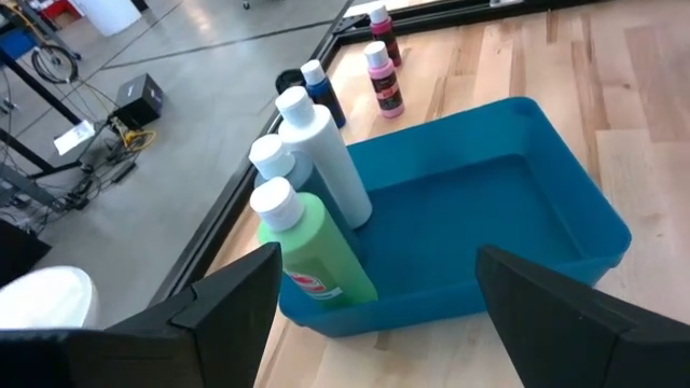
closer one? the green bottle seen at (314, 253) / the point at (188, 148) green bottle seen at (314, 253)
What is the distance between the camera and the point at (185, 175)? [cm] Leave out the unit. 228.5
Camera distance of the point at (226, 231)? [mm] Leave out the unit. 449
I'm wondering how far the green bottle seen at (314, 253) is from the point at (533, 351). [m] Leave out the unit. 0.161
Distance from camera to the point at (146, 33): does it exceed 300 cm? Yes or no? Yes
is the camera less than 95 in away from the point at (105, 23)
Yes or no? No
